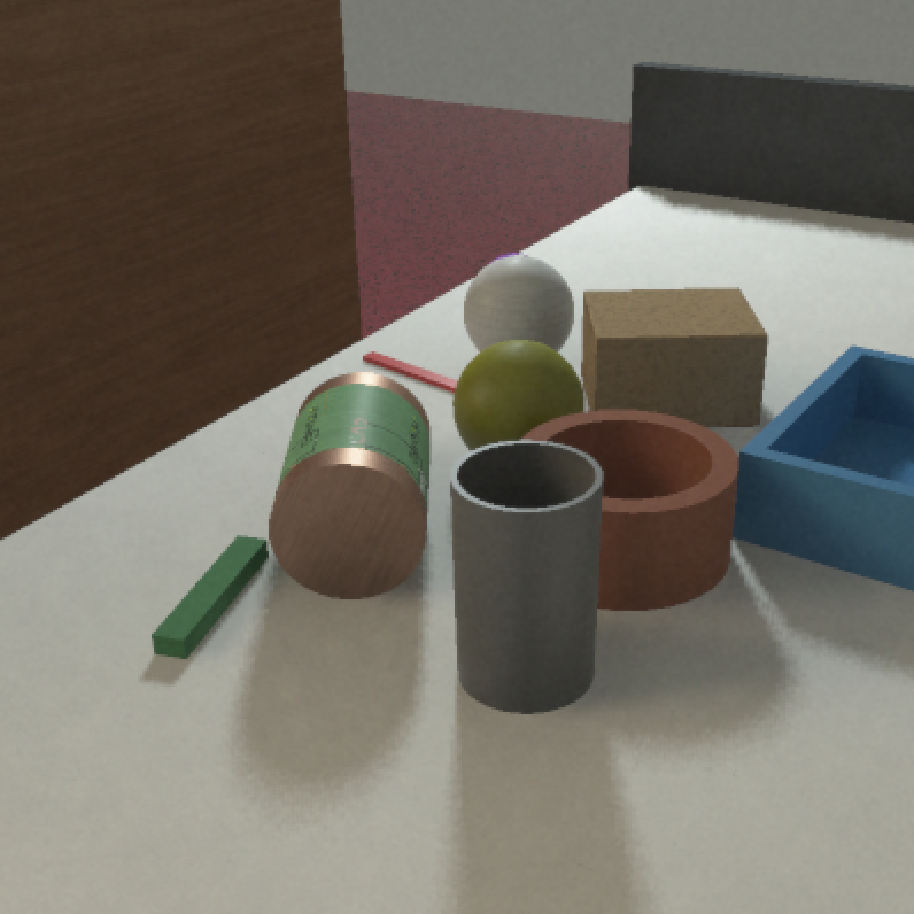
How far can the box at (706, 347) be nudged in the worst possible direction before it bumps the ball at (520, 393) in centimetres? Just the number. 2.4
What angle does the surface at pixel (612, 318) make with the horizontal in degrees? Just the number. 0
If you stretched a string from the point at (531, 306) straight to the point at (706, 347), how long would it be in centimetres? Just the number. 11.0
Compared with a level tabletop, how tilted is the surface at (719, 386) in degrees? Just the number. 90
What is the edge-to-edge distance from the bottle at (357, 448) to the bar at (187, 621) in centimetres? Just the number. 1.4
